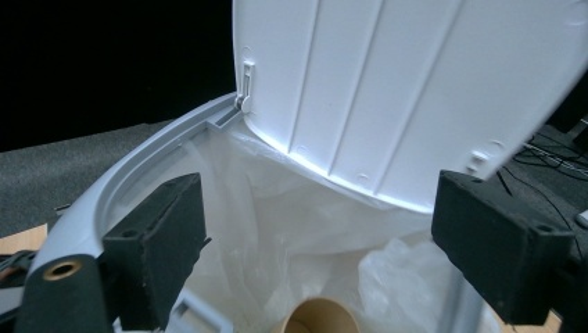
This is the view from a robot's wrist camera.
Operator: Estimate how far the spot at pixel <200, 83> lies from the spot at pixel <208, 39> in the physical scene.
[A] 41 centimeters
[B] 20 centimeters
[C] 10 centimeters
Robot: B
Operator: the depth at the spot at pixel <405, 56>?
[A] 6 centimeters
[B] 15 centimeters
[C] 10 centimeters
Robot: B
Operator: How far away does the spot at pixel <200, 83> sit from the point where this was shot?
[A] 91 centimeters
[B] 134 centimeters
Robot: B
Operator: Could you estimate how far the spot at pixel <411, 39> is from the camera?
[A] 15 centimeters
[B] 8 centimeters
Robot: A
Operator: How far off is the spot at pixel <397, 132> from whoever took this picture?
[A] 29 centimeters
[B] 48 centimeters
[C] 10 centimeters
[D] 17 centimeters
Robot: D
Operator: How distant is the spot at pixel <75, 219> from the spot at pixel <405, 56>?
[A] 35 centimeters
[B] 18 centimeters
Robot: B
Operator: Camera-to-spot at pixel <75, 219> range?
[A] 30 centimeters
[B] 20 centimeters
[C] 14 centimeters
Robot: C
